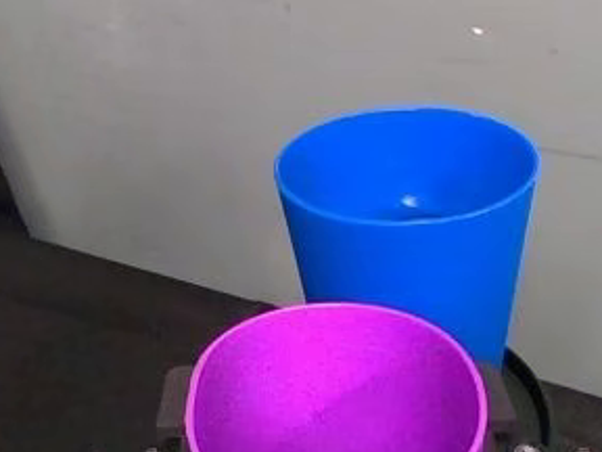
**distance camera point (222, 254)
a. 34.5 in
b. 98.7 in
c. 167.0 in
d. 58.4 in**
a. 34.5 in

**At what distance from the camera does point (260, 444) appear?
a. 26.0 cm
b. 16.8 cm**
b. 16.8 cm

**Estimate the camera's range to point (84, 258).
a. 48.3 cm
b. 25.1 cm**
a. 48.3 cm

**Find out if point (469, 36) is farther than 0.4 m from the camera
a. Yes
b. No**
a. Yes

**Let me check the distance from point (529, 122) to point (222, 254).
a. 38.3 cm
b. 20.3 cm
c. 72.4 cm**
a. 38.3 cm

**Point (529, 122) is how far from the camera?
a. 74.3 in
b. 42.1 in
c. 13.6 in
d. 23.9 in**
d. 23.9 in

